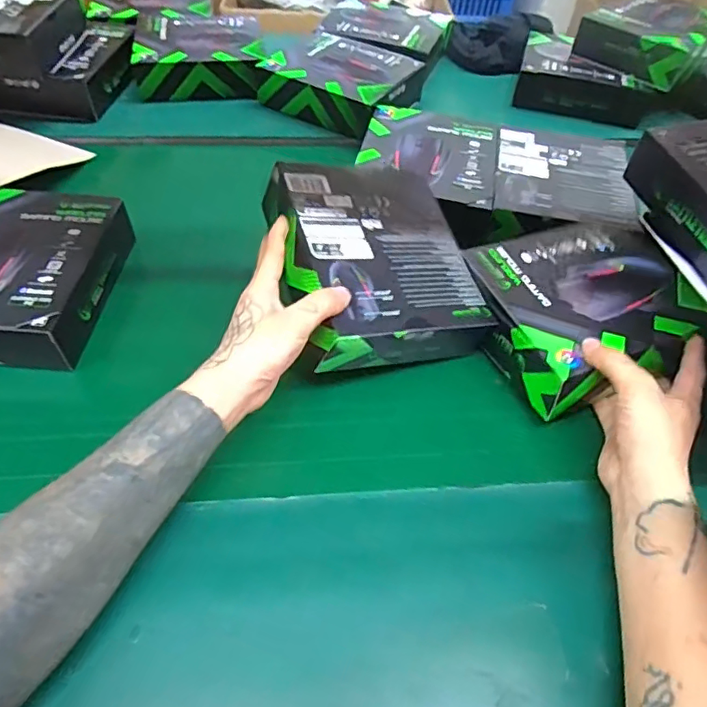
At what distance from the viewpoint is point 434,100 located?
2.623 feet

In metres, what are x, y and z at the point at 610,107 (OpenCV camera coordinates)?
(0.365, -0.350, 0.766)

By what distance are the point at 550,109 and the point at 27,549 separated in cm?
82.1

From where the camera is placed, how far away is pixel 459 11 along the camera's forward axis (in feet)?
4.95

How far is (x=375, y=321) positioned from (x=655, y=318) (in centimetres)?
23.9

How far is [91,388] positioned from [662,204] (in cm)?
58.5

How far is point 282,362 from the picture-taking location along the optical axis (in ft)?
1.26

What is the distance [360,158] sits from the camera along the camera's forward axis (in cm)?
61.5

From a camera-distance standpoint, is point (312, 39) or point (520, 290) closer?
point (520, 290)

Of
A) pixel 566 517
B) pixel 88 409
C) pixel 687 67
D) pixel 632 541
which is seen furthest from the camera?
pixel 687 67

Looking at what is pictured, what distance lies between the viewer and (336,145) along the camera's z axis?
2.321 feet

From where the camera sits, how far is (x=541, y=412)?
450 mm

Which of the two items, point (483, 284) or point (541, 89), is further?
point (541, 89)

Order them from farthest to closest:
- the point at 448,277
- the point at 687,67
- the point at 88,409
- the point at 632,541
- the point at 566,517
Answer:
1. the point at 687,67
2. the point at 88,409
3. the point at 448,277
4. the point at 566,517
5. the point at 632,541

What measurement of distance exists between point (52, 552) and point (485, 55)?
0.88m

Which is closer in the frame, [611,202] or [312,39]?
[611,202]

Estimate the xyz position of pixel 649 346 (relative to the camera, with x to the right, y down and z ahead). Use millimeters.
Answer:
(240, -6, 437)

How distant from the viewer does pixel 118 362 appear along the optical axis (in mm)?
578

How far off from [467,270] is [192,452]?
28.2cm

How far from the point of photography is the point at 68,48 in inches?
27.93

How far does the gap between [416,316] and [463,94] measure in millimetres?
549

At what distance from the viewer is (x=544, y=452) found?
0.44m

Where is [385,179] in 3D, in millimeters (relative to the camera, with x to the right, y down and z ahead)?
(31, -165, 512)
